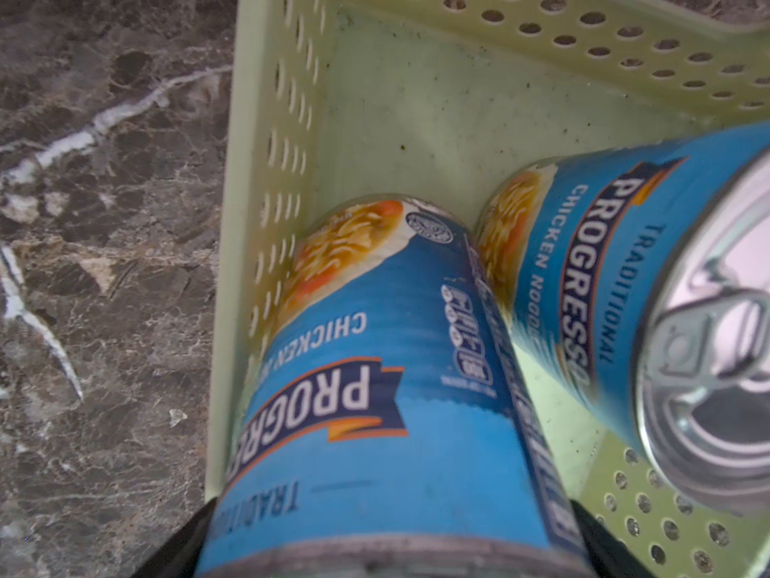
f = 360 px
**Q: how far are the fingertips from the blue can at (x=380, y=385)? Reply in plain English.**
The blue can at (x=380, y=385) lies roughly 0.044 m from the fingertips.

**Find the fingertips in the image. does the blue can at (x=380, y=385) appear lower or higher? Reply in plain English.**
The blue can at (x=380, y=385) is higher in the image.

